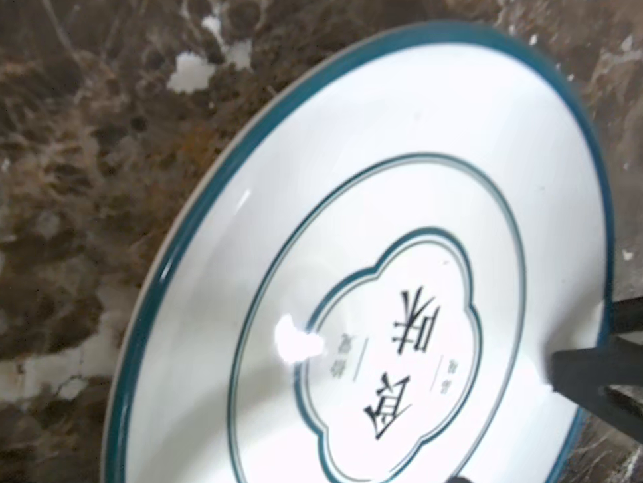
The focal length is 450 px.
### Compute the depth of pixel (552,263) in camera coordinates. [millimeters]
172

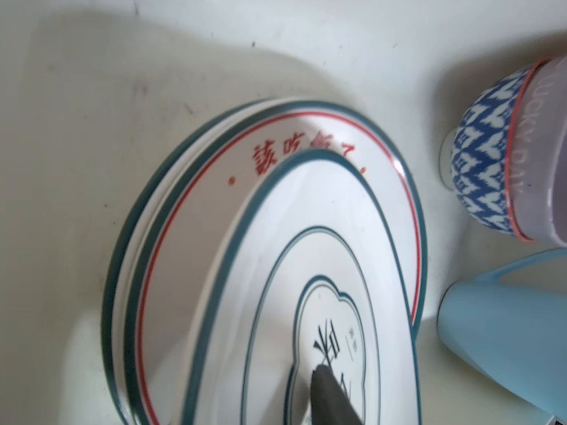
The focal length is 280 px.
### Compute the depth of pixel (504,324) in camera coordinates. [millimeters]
220

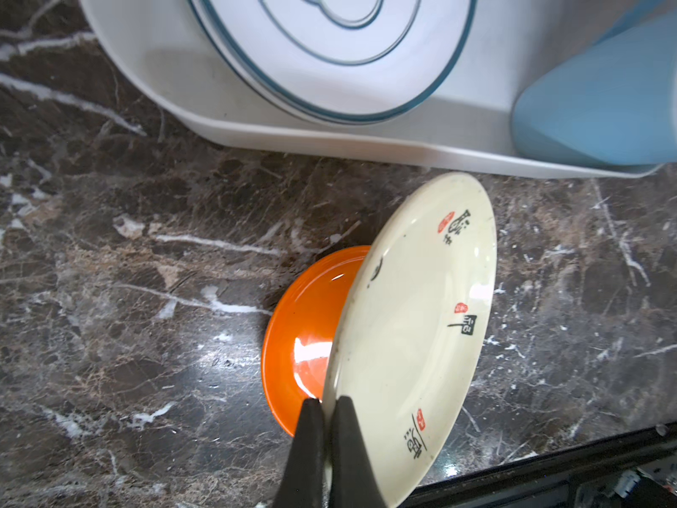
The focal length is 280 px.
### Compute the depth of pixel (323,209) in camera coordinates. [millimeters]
215

